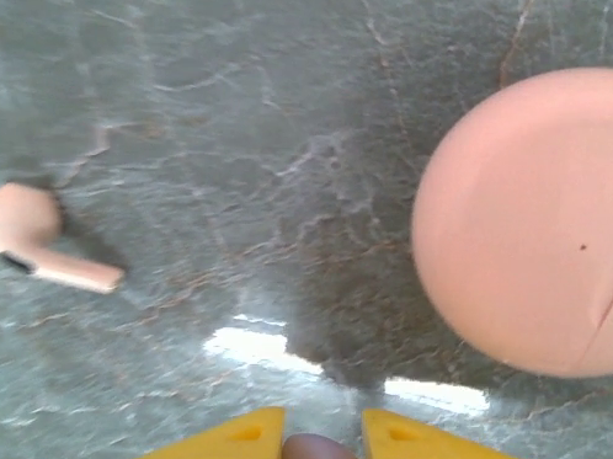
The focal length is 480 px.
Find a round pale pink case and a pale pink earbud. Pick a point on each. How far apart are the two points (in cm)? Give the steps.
Round pale pink case: at (563, 223), depth ≈ 6.9 cm
Pale pink earbud: at (19, 217), depth ≈ 10.2 cm
Difference in the image plane ≈ 10.0 cm
Depth difference = 10.2 - 6.9 = 3.3 cm
Straight-line distance = √(difference in the image plane² + depth difference²) = √(10.0² + 3.3²) = 10.5 cm
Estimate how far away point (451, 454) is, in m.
0.071
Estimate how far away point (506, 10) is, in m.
0.080
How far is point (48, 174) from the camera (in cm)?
10.8
